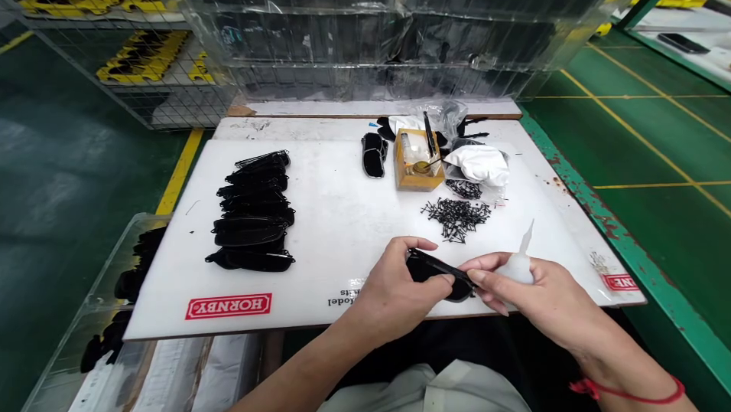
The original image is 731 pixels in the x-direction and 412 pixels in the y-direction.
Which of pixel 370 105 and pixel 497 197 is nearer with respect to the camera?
pixel 497 197

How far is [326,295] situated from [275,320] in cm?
6.3

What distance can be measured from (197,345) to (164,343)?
8.8cm

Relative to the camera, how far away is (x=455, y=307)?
10.56 inches

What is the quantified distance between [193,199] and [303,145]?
7.93 inches

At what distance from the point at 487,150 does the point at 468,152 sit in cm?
2.7

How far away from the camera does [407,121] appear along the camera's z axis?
433 mm

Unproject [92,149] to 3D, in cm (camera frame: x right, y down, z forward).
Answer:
(-160.5, -43.7, 145.3)

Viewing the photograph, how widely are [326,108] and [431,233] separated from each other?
15.72 inches

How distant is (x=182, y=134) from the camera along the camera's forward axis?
1536 millimetres

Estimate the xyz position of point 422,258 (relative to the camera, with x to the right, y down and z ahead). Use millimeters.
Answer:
(56, 68, 229)

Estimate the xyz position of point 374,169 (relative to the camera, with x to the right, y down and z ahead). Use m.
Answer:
(0.017, -0.079, 0.386)

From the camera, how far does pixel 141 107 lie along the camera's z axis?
130.4cm

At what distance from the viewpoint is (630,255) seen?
0.334 meters

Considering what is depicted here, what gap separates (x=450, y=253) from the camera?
30.7 centimetres

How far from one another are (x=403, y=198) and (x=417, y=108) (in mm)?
255

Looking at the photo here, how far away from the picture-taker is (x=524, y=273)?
19.6 centimetres

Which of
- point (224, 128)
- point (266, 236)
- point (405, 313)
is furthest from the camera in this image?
point (224, 128)

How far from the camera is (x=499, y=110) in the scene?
495 millimetres

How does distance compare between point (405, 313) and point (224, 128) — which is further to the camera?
point (224, 128)

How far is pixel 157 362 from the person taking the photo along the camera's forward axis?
0.588 meters

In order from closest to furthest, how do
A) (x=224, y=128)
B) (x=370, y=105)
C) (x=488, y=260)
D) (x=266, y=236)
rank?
(x=488, y=260) → (x=266, y=236) → (x=224, y=128) → (x=370, y=105)

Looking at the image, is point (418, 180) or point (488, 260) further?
point (418, 180)
